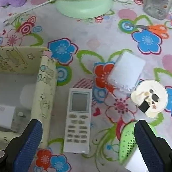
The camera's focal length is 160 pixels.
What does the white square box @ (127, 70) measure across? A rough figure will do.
Approximately 6 cm
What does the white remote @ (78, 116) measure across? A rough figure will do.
Approximately 4 cm
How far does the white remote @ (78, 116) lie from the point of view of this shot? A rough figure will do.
Approximately 28 cm
